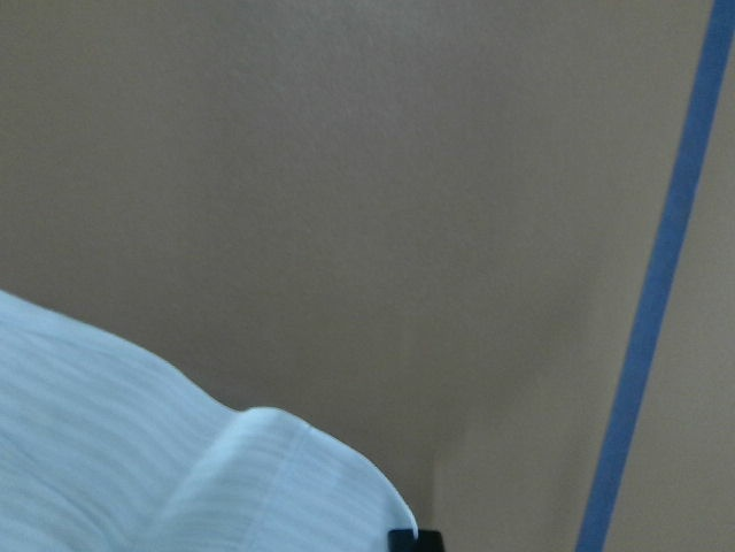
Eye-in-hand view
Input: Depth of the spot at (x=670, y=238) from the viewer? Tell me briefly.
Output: It's roughly 17.5 cm from the lens.
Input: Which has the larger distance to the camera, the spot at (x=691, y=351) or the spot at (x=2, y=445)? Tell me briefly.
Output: The spot at (x=691, y=351) is further.
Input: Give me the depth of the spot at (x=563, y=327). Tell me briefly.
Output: Around 17.1 cm.
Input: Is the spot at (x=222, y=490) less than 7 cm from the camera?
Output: Nope.
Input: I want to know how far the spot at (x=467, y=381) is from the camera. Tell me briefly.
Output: Maybe 16.7 cm.
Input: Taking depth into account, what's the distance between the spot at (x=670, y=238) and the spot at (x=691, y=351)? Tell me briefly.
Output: My estimate is 3.9 cm.
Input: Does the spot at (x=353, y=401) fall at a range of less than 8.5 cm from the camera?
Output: Nope.
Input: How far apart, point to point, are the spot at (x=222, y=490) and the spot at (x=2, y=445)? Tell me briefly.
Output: That's roughly 6.1 cm.
